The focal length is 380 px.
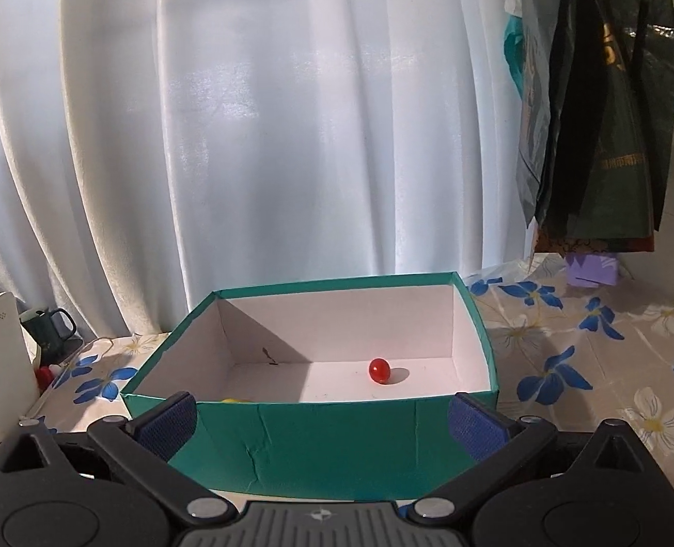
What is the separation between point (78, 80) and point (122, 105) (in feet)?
0.286

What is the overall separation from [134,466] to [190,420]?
5.1 centimetres

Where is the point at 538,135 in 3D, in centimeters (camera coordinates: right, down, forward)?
(23.0, -16.1, 37.9)

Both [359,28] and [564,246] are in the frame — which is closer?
[564,246]

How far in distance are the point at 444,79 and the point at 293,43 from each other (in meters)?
0.227

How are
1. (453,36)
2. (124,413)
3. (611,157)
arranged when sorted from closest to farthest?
(611,157) < (124,413) < (453,36)

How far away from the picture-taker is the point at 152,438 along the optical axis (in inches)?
3.48

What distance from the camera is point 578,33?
270mm

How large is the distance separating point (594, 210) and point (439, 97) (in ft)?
0.928

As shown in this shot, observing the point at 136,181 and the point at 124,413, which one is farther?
the point at 136,181

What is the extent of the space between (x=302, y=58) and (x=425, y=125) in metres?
0.206

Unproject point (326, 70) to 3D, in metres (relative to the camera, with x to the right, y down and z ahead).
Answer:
(-0.012, -0.297, 0.507)

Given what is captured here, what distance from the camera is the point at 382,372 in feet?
1.342

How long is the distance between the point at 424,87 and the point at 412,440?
0.487 m

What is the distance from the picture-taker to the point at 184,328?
1.238 feet

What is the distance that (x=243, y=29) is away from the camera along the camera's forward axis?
460 mm

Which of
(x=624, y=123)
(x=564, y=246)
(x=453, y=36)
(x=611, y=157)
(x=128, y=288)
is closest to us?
(x=624, y=123)

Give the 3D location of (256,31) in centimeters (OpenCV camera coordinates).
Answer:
(-10.9, -35.0, 46.7)

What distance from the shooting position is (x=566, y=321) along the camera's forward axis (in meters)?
0.465

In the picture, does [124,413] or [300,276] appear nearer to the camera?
[124,413]

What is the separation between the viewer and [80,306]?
56.0 cm

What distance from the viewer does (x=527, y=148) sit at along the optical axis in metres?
0.437

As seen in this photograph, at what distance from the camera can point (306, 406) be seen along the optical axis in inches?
9.24
